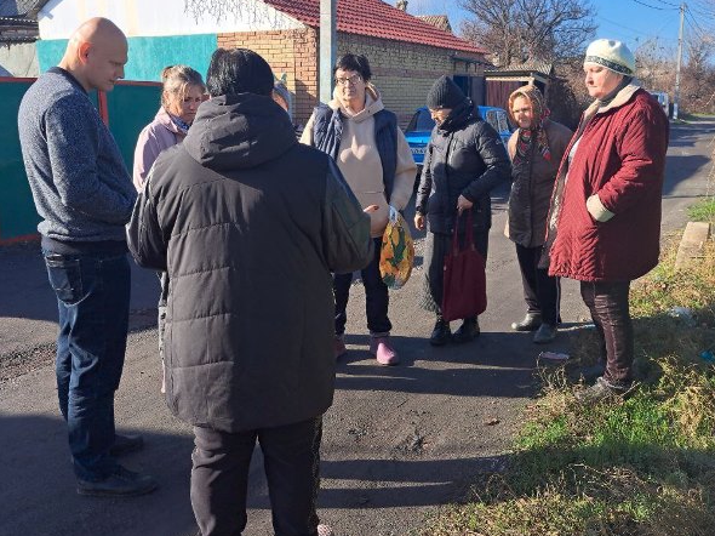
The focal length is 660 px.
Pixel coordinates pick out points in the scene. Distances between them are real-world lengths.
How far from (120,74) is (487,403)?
2615 mm

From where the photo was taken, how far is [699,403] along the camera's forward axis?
11.1 ft

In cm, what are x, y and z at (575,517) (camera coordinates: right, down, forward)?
(85, 97, 260)

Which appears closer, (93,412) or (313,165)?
(313,165)

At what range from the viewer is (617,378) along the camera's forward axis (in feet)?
11.8

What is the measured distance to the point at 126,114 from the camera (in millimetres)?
9280

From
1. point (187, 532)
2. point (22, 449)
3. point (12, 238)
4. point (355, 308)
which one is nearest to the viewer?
point (187, 532)

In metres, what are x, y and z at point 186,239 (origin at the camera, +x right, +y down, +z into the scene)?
(-0.53, -0.09, 2.08)

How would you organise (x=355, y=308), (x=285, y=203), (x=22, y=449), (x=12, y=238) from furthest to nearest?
(x=12, y=238) → (x=355, y=308) → (x=22, y=449) → (x=285, y=203)

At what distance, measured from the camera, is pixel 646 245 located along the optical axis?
346 centimetres

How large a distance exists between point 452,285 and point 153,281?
343cm

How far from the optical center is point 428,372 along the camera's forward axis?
4.31 m

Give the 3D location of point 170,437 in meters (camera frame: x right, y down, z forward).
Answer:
(-0.98, 0.88, 3.57)

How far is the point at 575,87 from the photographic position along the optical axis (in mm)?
28317

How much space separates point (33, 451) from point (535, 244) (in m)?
3.27

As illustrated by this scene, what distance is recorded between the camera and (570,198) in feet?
11.7

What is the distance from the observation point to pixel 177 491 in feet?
10.2

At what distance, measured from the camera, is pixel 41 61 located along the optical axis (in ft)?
56.2

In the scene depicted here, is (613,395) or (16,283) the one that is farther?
(16,283)

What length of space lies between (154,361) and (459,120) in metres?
2.62

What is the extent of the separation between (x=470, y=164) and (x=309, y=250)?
2.40m

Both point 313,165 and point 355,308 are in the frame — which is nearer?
point 313,165

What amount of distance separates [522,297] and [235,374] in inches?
170
